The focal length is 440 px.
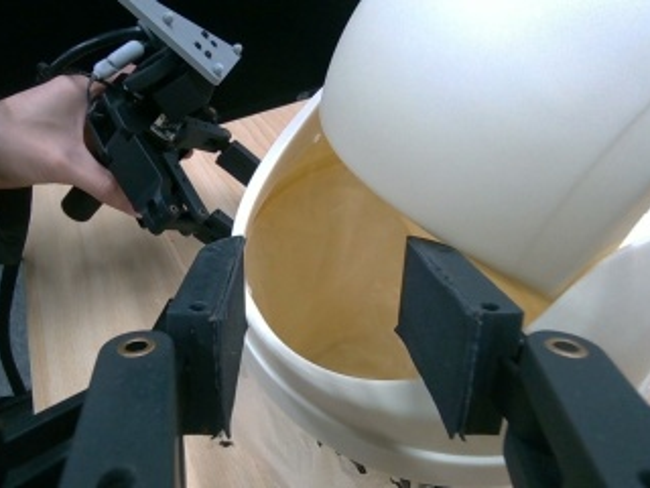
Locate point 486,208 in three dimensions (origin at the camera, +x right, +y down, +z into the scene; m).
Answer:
(0.034, -0.008, 0.098)

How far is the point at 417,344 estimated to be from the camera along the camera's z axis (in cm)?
9.0

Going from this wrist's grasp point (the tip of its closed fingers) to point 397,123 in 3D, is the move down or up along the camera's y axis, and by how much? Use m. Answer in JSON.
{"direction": "up", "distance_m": 0.035}

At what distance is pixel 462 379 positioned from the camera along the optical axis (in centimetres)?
7.4

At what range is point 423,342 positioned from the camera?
0.09 metres

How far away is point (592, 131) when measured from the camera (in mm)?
84

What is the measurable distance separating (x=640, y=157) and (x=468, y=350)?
0.05 m

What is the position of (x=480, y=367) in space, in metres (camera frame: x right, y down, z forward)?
(0.024, 0.019, 0.072)

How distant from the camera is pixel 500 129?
0.299ft

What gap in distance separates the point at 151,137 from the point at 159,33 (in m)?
0.06

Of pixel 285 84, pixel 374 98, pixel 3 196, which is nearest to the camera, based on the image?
pixel 374 98

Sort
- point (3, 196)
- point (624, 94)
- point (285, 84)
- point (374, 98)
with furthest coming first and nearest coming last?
point (285, 84) → point (3, 196) → point (374, 98) → point (624, 94)

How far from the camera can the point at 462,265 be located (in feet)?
0.28

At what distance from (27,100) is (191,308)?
250 millimetres

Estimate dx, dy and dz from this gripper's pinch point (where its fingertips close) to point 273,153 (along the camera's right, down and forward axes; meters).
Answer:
(-0.018, -0.040, 0.049)

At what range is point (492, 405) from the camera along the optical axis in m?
0.07

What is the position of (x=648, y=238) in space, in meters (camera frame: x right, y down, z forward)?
(0.072, -0.001, 0.104)

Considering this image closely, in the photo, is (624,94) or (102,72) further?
(102,72)

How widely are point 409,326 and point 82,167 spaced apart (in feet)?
0.79

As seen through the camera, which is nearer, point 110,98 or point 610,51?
point 610,51

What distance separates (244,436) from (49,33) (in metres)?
1.04

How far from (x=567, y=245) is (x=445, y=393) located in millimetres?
41

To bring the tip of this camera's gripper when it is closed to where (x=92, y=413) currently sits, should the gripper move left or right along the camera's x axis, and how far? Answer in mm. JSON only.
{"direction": "left", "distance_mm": 28}

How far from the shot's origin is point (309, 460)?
0.771 ft

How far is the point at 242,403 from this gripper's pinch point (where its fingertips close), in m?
0.17

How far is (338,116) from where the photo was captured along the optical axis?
118 mm

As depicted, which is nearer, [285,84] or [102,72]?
[102,72]
